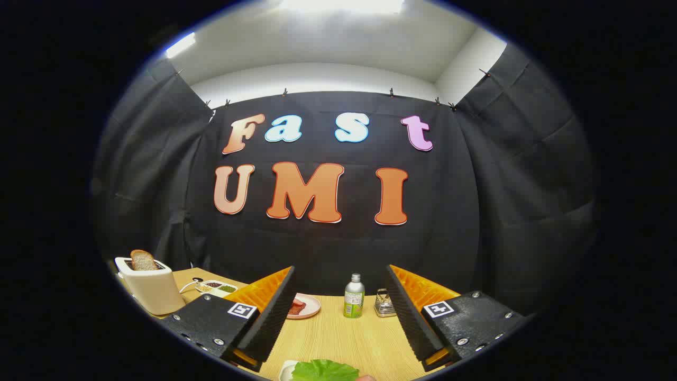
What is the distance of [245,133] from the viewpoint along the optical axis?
94.6cm

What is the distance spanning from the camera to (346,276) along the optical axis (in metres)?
0.73

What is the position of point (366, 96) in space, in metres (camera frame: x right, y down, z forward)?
(0.163, -0.824, 1.027)

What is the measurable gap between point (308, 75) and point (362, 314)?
82.38 inches

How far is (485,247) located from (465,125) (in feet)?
2.88

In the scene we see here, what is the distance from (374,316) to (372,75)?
7.229 feet

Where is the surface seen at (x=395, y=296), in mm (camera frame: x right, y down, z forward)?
(38, 83, 104)

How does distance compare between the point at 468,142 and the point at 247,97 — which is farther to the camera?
the point at 247,97

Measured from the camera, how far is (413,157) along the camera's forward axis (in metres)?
0.88

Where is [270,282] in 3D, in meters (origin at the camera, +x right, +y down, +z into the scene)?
(-0.054, 0.072, 0.105)

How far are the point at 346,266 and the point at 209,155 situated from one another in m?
1.19

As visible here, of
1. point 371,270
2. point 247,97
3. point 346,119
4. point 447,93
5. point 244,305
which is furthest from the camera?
point 447,93

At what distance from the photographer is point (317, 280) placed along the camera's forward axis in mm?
725

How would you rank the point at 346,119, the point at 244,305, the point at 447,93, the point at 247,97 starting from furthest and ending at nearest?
1. the point at 447,93
2. the point at 247,97
3. the point at 346,119
4. the point at 244,305

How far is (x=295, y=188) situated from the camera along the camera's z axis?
2.733ft

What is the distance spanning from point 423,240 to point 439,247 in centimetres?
9.3

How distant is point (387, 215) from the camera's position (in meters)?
0.80

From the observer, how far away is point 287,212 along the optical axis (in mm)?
808

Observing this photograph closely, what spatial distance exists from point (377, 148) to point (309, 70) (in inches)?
56.45

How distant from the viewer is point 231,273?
0.75 meters

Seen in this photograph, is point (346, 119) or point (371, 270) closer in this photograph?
point (371, 270)

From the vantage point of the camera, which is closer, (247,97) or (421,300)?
(421,300)

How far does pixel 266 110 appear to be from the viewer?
996mm
